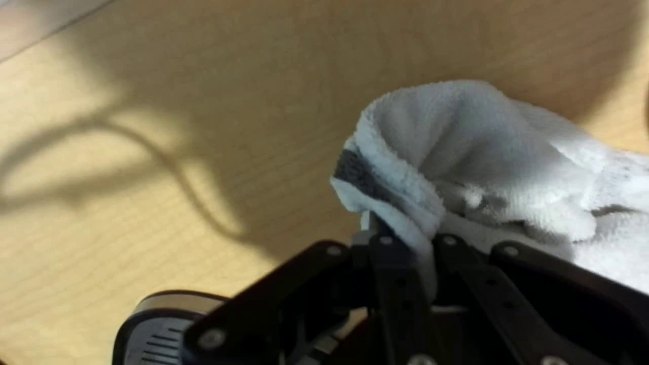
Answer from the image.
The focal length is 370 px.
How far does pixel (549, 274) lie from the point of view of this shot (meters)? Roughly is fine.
approx. 0.11 meters
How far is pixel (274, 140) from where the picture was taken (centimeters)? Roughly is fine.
approx. 20 centimeters
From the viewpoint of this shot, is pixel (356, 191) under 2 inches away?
no
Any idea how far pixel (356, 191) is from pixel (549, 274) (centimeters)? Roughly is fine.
approx. 7 centimeters
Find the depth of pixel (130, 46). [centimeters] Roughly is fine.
approx. 18 centimeters
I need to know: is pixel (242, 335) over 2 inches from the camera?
yes
